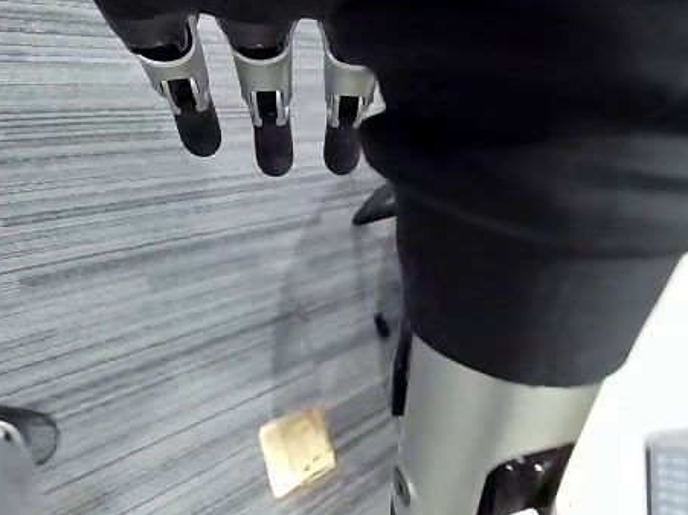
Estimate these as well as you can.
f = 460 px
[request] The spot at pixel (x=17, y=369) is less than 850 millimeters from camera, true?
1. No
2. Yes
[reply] 2. Yes
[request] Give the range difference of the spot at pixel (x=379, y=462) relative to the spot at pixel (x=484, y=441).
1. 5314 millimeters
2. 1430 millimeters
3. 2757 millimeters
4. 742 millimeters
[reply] 4. 742 millimeters
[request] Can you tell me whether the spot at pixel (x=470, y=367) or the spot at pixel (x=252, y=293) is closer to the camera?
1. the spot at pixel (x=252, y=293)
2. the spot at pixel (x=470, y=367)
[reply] 2. the spot at pixel (x=470, y=367)
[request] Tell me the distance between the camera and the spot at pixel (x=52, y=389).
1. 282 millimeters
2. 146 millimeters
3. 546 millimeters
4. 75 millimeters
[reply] 3. 546 millimeters
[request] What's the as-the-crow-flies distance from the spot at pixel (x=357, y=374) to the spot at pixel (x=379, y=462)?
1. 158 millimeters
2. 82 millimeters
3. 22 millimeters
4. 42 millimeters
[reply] 1. 158 millimeters
